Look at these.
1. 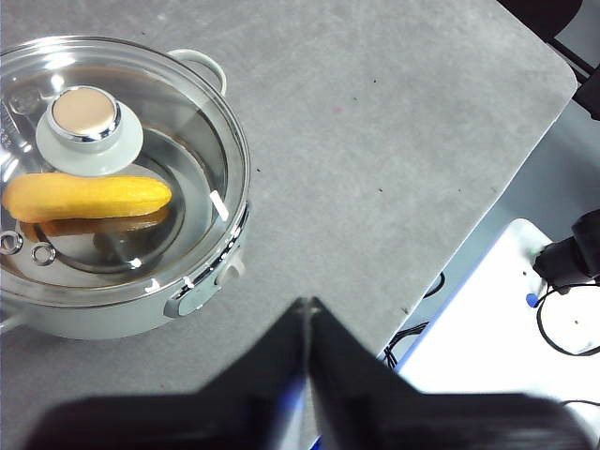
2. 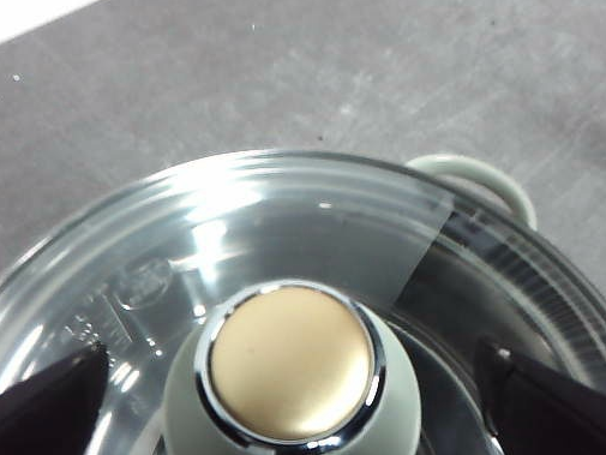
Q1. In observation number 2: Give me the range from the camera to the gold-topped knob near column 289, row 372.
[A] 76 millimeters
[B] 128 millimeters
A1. B

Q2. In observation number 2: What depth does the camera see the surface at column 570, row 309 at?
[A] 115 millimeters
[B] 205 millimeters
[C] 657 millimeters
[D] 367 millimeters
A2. B

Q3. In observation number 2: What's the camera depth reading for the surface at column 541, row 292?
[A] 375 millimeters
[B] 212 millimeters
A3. B

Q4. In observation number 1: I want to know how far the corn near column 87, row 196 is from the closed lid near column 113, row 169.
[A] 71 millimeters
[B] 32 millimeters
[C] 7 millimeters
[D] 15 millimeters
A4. A

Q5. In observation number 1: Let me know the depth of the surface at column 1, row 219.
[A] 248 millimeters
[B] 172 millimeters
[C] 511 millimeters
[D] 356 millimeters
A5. D

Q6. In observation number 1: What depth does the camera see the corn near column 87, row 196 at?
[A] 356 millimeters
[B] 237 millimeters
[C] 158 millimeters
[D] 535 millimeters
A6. A

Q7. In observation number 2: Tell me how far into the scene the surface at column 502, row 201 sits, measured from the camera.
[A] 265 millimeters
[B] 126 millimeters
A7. A

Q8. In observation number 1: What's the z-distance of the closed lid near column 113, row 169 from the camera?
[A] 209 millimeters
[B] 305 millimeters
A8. B

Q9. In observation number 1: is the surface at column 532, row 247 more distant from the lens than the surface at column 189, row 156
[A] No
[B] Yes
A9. B

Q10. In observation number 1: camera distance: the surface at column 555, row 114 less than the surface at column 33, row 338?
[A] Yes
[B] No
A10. B

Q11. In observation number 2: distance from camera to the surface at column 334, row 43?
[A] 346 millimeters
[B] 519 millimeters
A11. B

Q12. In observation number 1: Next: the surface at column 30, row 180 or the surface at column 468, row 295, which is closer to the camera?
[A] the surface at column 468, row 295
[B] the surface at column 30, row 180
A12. B

